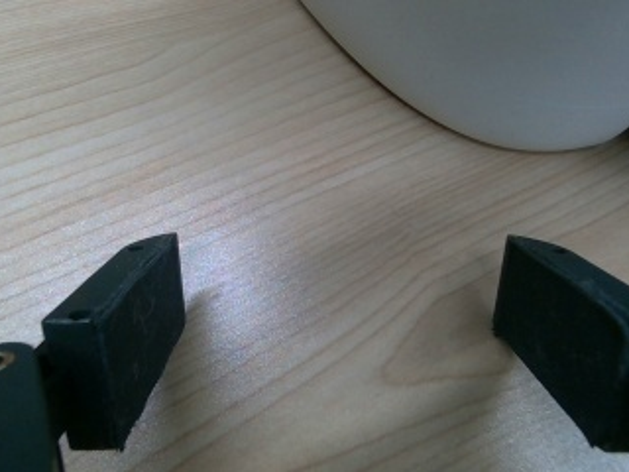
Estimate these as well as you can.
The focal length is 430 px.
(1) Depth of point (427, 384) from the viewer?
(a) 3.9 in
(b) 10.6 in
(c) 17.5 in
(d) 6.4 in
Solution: a
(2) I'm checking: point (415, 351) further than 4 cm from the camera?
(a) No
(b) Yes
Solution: b
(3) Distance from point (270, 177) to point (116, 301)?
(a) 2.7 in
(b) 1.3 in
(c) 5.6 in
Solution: a
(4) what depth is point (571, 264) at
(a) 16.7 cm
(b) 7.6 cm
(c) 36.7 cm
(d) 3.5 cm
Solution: b
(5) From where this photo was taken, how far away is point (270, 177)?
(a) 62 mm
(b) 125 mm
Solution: b
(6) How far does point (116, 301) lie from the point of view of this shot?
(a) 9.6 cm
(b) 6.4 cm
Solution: b
